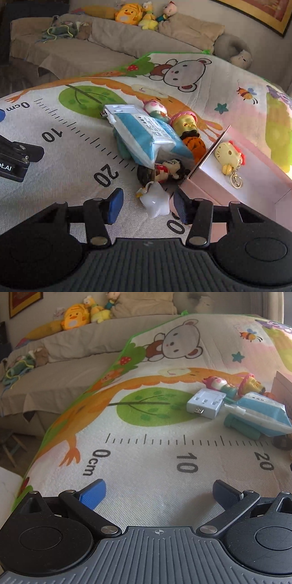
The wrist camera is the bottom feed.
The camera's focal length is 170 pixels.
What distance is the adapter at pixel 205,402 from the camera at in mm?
260

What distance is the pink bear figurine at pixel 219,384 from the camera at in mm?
283

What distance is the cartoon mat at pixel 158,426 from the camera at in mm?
238

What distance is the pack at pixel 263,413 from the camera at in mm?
171

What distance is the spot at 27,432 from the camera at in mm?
1000

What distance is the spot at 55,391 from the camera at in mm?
749

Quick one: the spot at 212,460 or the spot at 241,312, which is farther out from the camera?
spot at 241,312

